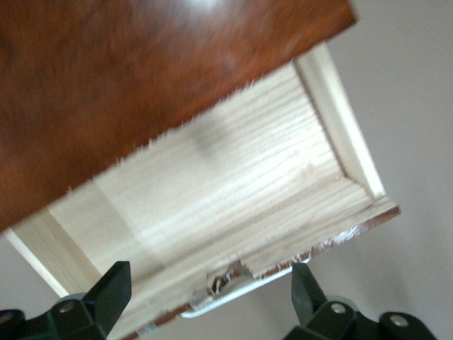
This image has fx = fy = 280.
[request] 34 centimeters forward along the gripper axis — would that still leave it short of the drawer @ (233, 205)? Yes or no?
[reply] No
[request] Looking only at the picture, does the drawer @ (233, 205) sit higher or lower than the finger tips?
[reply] Higher
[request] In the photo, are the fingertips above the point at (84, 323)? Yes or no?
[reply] Yes
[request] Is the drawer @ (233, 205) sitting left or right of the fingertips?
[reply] Right
